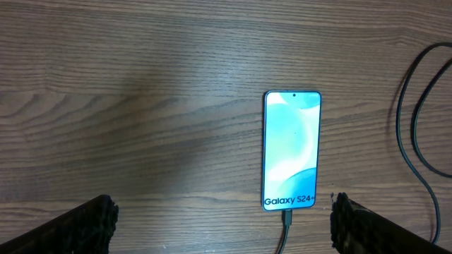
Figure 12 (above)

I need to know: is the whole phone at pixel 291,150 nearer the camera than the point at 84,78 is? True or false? False
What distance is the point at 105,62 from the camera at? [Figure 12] 25.1 cm
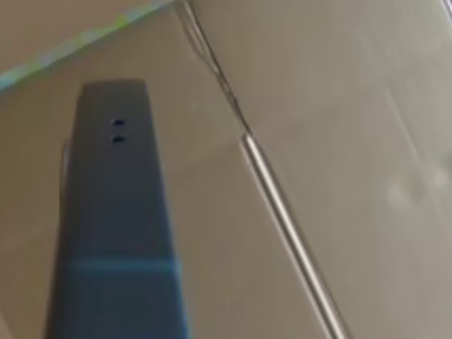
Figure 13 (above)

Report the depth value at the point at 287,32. 95.7 cm
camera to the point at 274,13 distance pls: 95.6 cm
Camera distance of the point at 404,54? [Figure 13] 95.6 cm
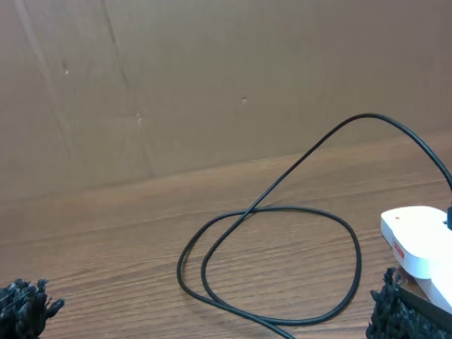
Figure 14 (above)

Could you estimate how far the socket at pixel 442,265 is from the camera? 28.4 cm
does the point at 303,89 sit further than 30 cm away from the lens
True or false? True
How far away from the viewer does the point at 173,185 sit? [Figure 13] 97.1 cm
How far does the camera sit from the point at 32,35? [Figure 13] 81.9 cm
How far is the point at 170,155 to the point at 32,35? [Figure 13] 25.9 cm
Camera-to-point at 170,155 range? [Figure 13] 96.9 cm
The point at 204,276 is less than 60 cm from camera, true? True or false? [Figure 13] False
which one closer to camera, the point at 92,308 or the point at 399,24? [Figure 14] The point at 92,308
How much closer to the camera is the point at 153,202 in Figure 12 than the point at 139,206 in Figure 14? 27.7 cm
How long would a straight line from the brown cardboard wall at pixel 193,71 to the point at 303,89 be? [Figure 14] 19.0 cm
